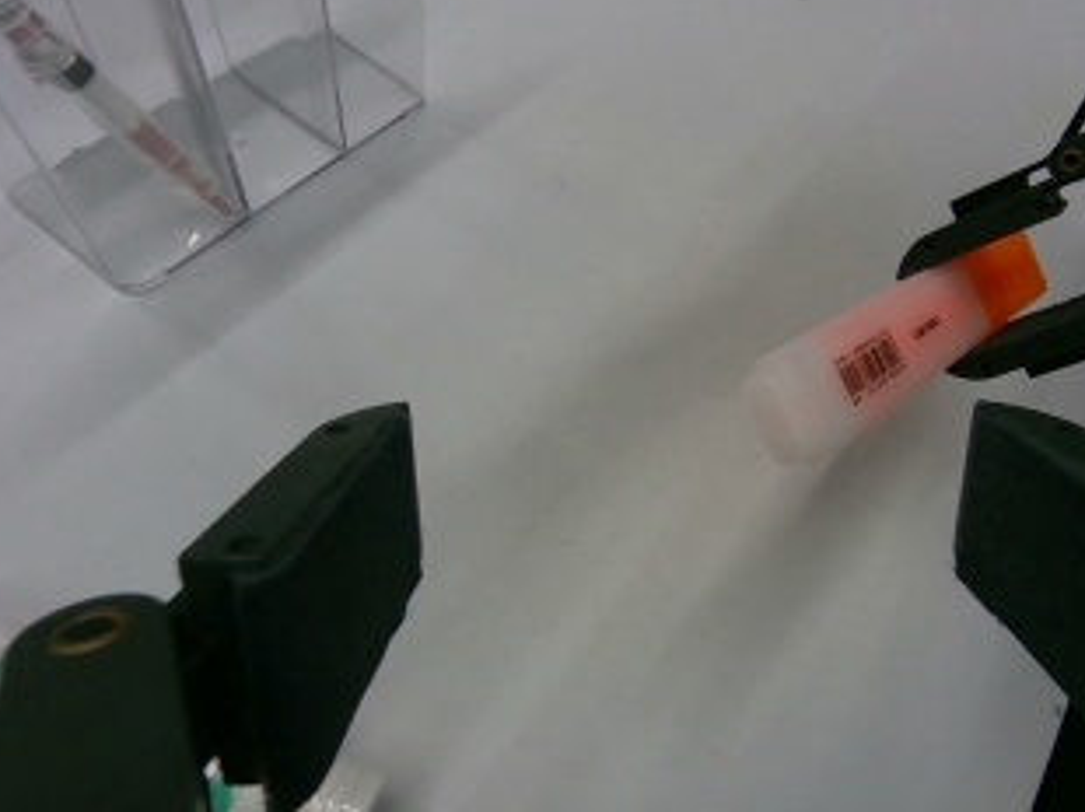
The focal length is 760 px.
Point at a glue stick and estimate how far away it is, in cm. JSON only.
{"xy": [834, 383], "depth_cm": 16.0}
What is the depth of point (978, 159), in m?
0.33
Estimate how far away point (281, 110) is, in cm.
22.4
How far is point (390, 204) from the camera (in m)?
0.26
